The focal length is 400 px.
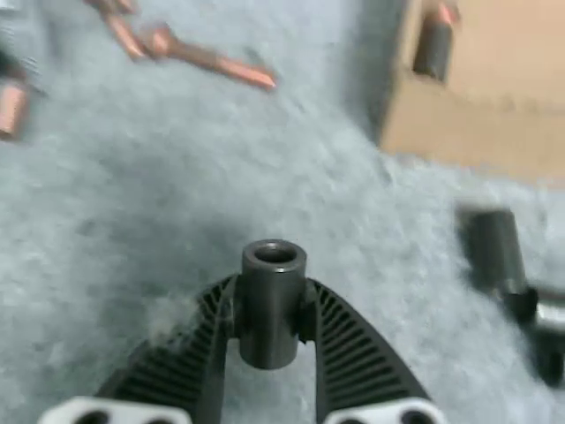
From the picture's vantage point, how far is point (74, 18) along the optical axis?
0.24 metres

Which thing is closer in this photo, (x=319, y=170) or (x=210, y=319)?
(x=210, y=319)

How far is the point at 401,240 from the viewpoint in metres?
0.18

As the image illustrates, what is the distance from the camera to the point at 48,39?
9.29 inches

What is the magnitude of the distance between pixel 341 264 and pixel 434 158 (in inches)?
2.82

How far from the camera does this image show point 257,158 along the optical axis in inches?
7.76

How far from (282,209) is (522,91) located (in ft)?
0.47

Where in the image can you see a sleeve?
(273,261)

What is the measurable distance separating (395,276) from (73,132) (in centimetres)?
17.4

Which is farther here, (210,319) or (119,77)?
(119,77)

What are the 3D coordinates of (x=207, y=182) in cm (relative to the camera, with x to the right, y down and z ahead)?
(-4.2, -1.4, 19.1)

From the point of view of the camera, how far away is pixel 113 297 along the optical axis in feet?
0.55

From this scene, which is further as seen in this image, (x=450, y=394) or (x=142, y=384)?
(x=450, y=394)

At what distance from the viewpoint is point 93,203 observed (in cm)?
18.6

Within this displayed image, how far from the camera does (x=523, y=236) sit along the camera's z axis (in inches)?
6.96

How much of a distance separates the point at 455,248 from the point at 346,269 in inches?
1.94

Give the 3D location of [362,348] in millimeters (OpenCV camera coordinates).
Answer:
(16, 32, 94)

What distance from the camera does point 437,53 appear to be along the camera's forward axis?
202 millimetres
